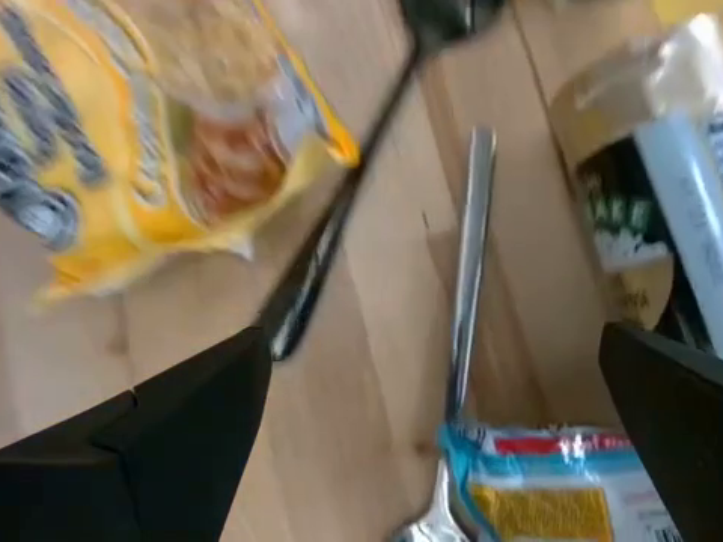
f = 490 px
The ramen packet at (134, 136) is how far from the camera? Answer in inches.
About 6.3 in

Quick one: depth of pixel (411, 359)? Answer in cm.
About 18.0 cm

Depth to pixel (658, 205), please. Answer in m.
About 0.125 m

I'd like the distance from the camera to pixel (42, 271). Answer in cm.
About 20.0 cm

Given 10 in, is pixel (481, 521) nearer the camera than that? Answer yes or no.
Yes

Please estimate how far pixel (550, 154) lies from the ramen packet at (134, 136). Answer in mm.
About 145 mm

